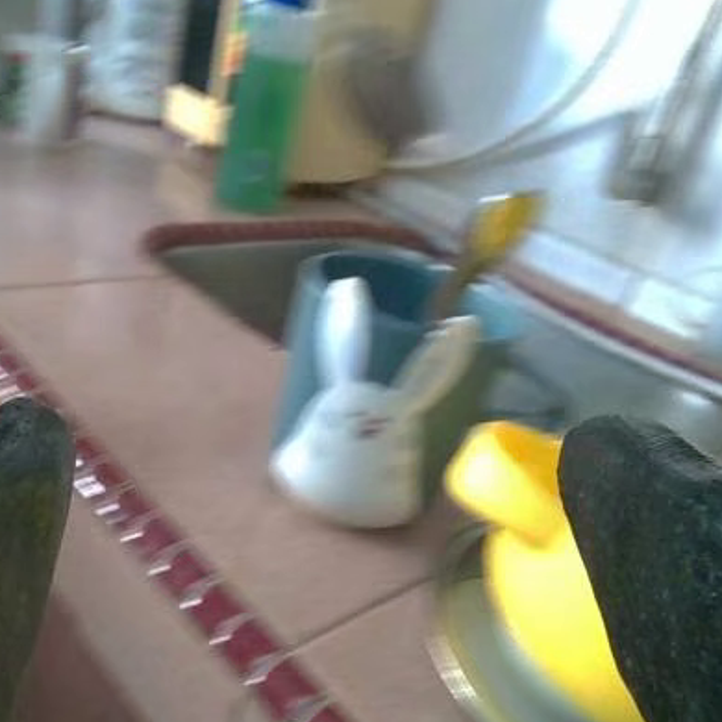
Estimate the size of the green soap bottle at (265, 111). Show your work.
Actual size ≈ 16.7 cm
Endpoints: (247, 209), (286, 6)
Size in the image = √((286 − 247)² + (209 − 6)²) = 207 px
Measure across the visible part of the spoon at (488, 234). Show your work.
Actual size ≈ 5.2 cm
Endpoints: (434, 296), (527, 191)
Size in the image = √((527 − 434)² + (296 − 191)²) = 140 px
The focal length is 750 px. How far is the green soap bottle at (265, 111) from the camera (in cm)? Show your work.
Distance = focal length × actual size / size in the image = 750 × 16.7 / 207 = 60.5 cm
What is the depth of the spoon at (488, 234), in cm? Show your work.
Distance = focal length × actual size / size in the image = 750 × 5.2 / 140 = 27.9 cm
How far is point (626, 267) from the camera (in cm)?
67.5
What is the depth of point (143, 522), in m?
0.277
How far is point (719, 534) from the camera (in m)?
0.067
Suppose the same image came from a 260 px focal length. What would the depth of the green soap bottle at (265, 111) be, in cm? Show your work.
Distance = focal length × actual size / size in the image = 260 × 16.7 / 207 = 21.0 cm
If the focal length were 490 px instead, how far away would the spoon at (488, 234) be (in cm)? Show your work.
Distance = focal length × actual size / size in the image = 490 × 5.2 / 140 = 18.2 cm
